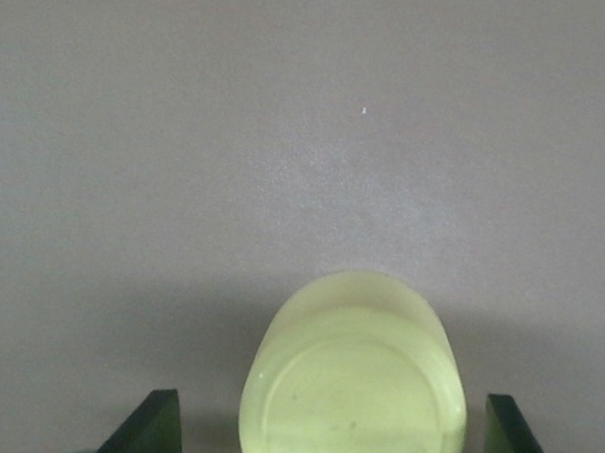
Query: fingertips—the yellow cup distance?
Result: The straight-line distance between the gripper tips and the yellow cup is 4 cm.
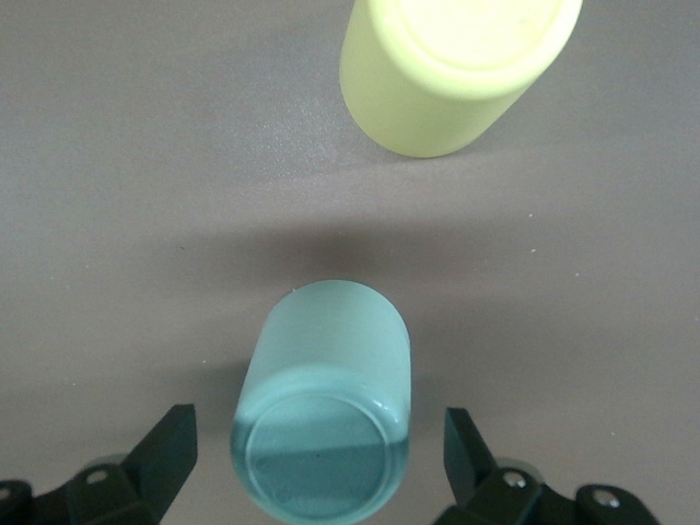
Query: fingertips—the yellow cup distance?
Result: The straight-line distance between the gripper tips and the yellow cup is 13 cm.
